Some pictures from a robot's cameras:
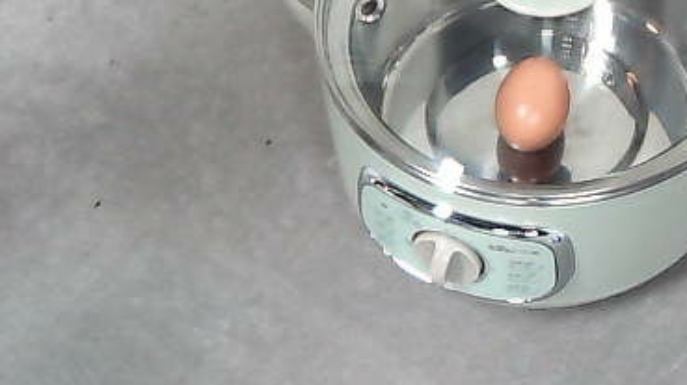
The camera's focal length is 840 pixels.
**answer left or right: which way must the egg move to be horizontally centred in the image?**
Left

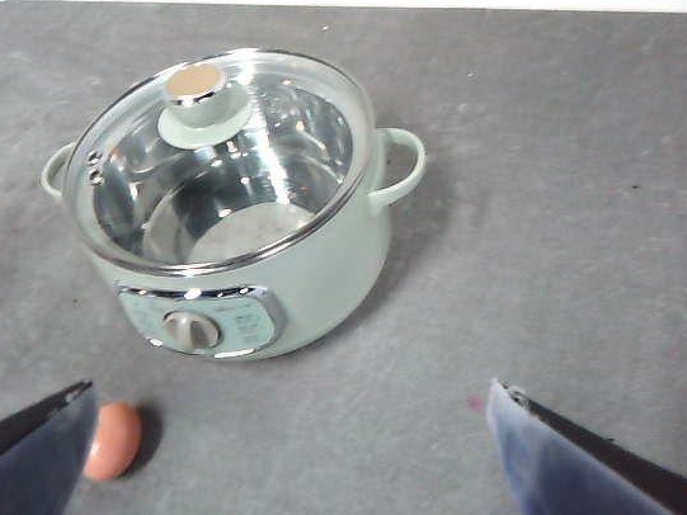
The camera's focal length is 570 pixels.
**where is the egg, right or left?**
Left

